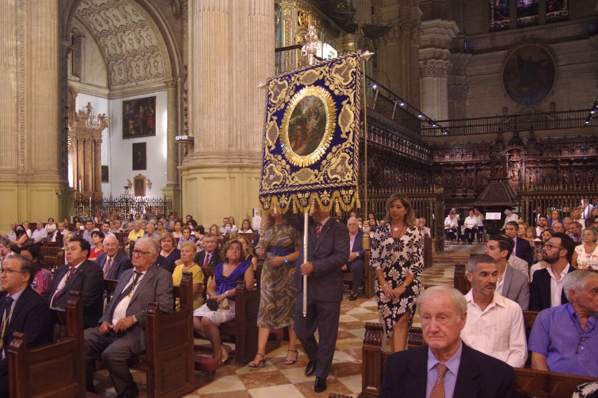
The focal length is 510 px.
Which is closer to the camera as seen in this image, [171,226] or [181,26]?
[171,226]

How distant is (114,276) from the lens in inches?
221

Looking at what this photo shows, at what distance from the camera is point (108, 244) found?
566 centimetres

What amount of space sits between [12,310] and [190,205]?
31.8 feet

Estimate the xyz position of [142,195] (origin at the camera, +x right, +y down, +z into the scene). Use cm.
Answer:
(-765, -17, 2495)

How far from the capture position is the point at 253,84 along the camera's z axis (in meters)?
13.0

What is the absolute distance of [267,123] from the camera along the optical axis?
5.27m

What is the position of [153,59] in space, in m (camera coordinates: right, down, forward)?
(-6.88, -6.61, 24.16)

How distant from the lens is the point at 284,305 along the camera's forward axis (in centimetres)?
509

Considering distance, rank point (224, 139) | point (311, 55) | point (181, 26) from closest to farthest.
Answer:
point (311, 55) → point (224, 139) → point (181, 26)

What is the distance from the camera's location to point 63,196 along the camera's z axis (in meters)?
17.2

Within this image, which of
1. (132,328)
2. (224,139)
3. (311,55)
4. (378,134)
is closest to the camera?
(132,328)

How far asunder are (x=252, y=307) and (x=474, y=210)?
1447 centimetres

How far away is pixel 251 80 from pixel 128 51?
46.7ft

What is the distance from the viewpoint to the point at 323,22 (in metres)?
19.8

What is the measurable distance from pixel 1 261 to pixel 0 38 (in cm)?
1200

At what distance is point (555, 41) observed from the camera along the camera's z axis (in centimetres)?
3357

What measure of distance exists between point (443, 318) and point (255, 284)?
3.62 metres

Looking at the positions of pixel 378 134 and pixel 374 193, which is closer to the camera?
pixel 374 193

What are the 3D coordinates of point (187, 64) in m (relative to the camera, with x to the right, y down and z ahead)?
(-5.00, -6.01, 22.89)

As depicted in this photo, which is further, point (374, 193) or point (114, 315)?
point (374, 193)

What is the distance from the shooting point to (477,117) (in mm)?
32249

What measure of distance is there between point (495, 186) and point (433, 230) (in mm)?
2200
